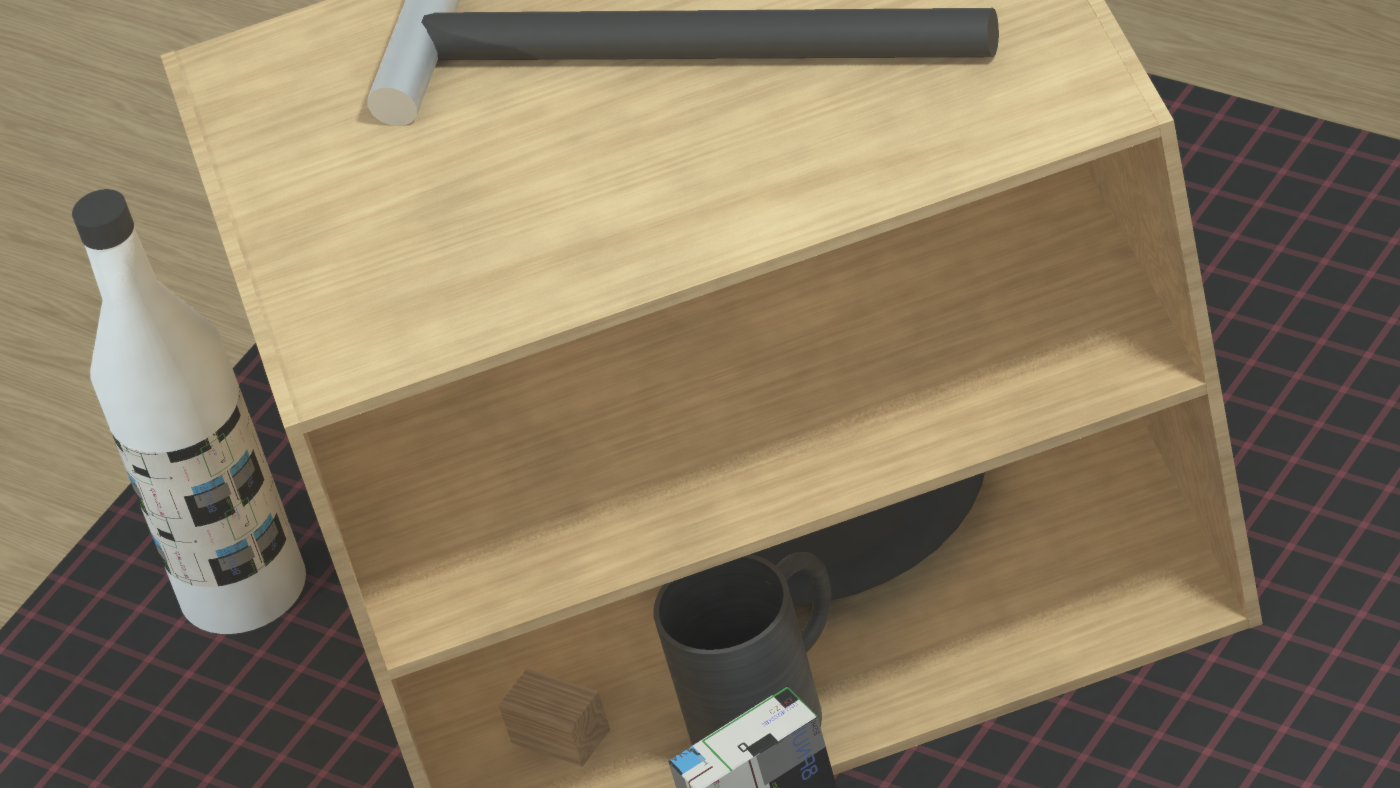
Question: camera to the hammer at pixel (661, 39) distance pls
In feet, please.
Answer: 8.4 feet

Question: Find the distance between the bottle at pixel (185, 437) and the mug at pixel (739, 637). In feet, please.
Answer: 1.1 feet

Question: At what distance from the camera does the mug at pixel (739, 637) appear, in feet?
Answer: 9.0 feet

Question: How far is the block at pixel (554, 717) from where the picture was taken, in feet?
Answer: 8.9 feet

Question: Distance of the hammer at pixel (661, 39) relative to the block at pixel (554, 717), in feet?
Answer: 1.3 feet

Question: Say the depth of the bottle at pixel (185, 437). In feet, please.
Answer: 9.1 feet

